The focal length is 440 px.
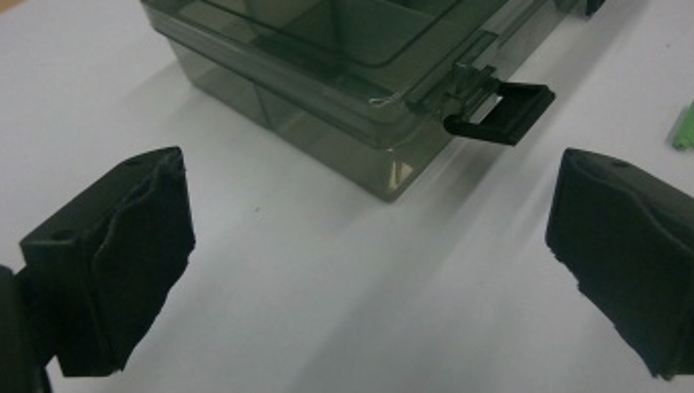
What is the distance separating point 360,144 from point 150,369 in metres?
0.096

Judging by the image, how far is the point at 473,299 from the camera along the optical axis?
13.4 centimetres

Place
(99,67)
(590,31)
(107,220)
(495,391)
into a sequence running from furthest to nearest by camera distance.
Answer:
(99,67), (590,31), (495,391), (107,220)

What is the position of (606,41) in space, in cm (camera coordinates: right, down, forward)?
(11.8, -7.1, 19.9)

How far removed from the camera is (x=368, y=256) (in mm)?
147

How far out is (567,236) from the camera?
0.091 m

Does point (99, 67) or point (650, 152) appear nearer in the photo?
point (650, 152)

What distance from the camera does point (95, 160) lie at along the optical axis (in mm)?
192

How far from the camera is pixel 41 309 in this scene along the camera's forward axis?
0.066 metres

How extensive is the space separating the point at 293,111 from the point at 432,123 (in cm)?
5.0

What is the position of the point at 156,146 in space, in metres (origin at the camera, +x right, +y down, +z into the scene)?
(-0.085, -0.022, 0.192)

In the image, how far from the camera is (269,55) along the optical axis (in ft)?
0.476

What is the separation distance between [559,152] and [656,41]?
0.085 metres

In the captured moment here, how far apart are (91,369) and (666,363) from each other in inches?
3.55

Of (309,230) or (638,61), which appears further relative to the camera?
(638,61)

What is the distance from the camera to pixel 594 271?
0.277ft

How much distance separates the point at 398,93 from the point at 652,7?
0.171 meters

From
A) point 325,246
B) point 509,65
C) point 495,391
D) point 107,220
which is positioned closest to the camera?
point 107,220

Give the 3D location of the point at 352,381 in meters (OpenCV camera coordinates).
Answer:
(0.001, 0.052, 0.124)

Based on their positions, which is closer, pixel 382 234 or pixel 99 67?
pixel 382 234

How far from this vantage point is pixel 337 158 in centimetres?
16.2

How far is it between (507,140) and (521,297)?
49mm

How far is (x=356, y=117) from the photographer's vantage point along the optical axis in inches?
5.12
